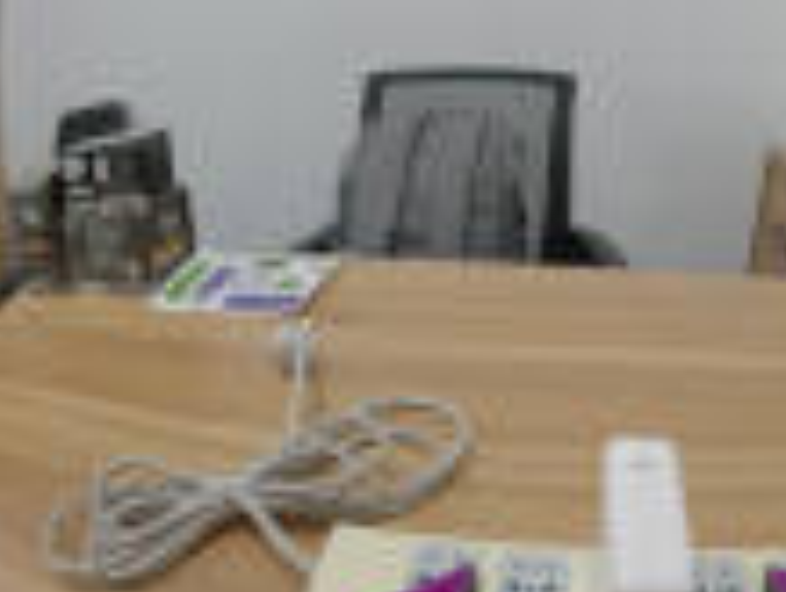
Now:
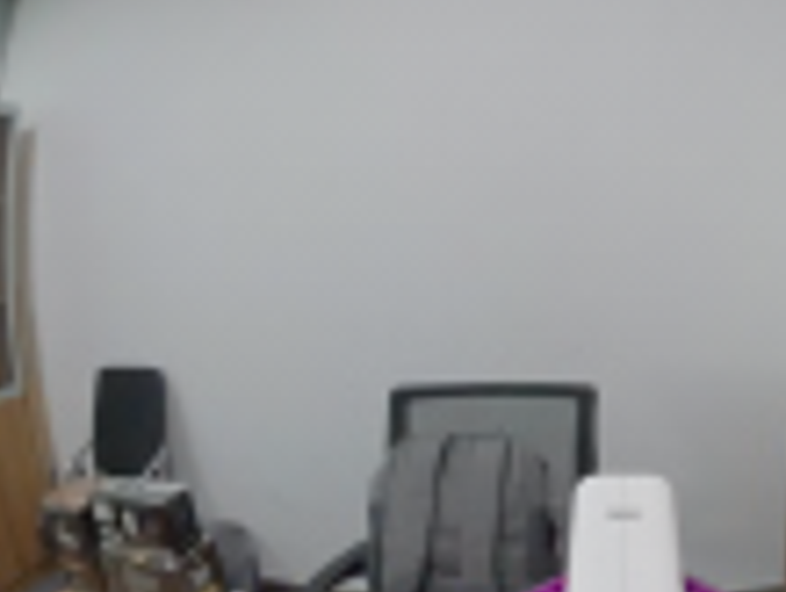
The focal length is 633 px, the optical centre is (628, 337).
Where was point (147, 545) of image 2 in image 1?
[118, 192]
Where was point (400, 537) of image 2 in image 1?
[369, 210]
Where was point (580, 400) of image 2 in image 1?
[559, 88]
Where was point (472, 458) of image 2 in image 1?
[448, 132]
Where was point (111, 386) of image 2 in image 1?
[73, 126]
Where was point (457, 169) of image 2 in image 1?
out of view
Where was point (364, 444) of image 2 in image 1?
[326, 151]
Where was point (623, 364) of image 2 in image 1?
[598, 75]
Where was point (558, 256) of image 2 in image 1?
out of view
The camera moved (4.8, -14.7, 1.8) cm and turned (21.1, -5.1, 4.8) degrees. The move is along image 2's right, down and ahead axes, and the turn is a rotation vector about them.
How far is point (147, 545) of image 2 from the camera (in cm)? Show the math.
Same point in image 1: (118, 192)
Lens distortion: too large to triangulate
Depth by eye ≈ 50.4 cm
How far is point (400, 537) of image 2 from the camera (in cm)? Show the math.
Same point in image 1: (369, 210)
Lens distortion: too large to triangulate
Depth by eye ≈ 98.6 cm
